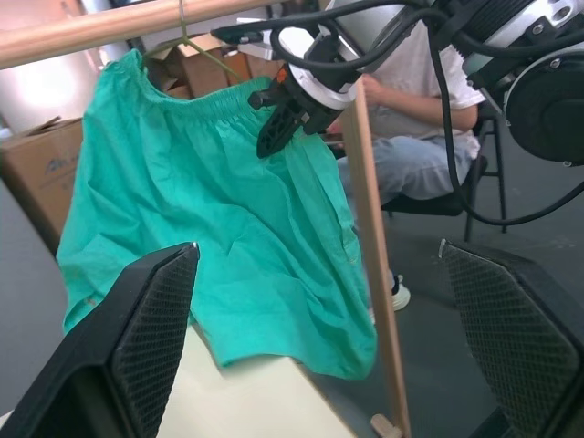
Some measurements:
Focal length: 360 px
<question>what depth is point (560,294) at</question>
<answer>~6.8 centimeters</answer>
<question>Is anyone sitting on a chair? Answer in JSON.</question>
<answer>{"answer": "yes"}</answer>
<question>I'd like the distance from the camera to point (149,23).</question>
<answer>~36.8 centimeters</answer>
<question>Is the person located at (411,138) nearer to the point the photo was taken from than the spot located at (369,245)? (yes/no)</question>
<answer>no</answer>
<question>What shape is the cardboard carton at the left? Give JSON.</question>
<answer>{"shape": "boxy"}</answer>
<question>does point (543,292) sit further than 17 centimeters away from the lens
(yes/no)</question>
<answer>no</answer>
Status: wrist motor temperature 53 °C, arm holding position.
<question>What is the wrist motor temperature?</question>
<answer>The wrist motor temperature is 53 °C.</answer>
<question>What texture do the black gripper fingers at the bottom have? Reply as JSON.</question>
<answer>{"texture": "fine bumpy grid"}</answer>
